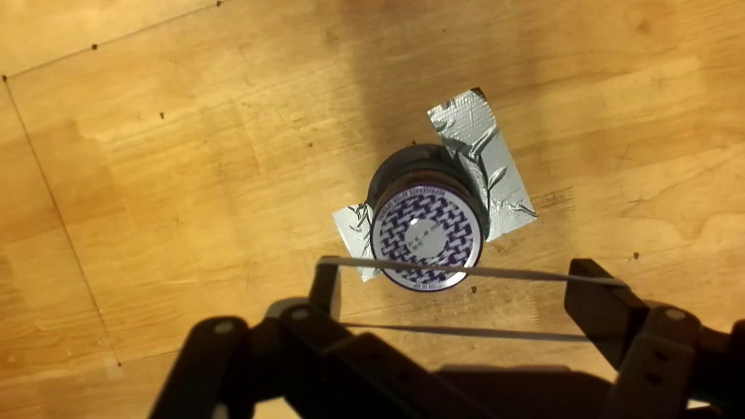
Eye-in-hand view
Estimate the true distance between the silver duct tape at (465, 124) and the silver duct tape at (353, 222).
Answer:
0.132 meters
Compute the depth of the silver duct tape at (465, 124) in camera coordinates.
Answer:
0.367 meters
